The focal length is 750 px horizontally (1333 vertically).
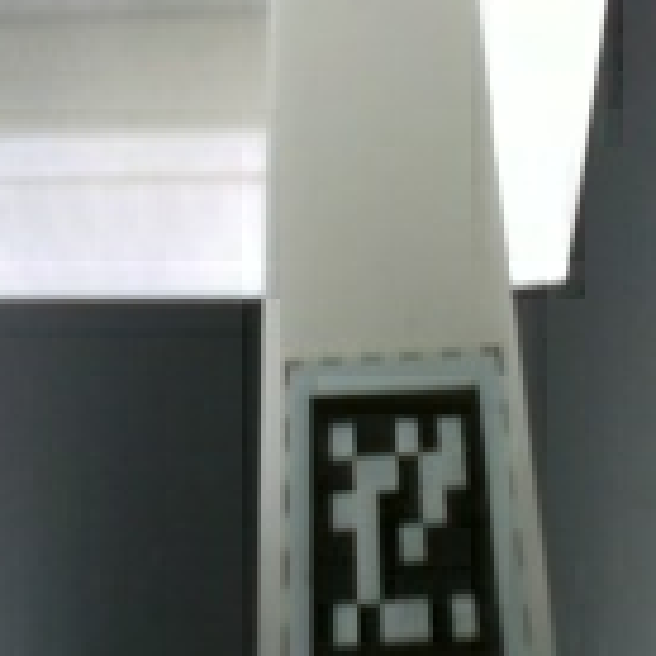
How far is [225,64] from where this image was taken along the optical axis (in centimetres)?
17.4

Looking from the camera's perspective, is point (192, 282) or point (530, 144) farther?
point (192, 282)

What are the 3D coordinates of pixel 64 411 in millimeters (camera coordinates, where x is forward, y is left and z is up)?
(249, 86, -15)

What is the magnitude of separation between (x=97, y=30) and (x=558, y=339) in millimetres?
136

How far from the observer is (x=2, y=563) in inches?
11.31

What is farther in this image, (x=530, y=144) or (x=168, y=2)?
(x=168, y=2)

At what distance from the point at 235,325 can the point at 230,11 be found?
2.48 inches

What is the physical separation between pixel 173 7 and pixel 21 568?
0.530ft

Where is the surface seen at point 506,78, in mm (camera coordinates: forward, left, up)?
(154, -37, 29)

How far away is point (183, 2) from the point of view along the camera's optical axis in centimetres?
18.1

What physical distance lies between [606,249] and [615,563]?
87 mm

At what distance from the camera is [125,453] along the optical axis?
25.6cm

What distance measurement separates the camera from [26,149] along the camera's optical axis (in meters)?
0.170

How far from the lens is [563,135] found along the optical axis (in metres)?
0.159

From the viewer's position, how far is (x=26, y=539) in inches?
11.03

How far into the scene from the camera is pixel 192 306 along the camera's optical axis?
0.226 metres

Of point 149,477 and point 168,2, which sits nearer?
point 168,2

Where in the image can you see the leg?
(406, 368)
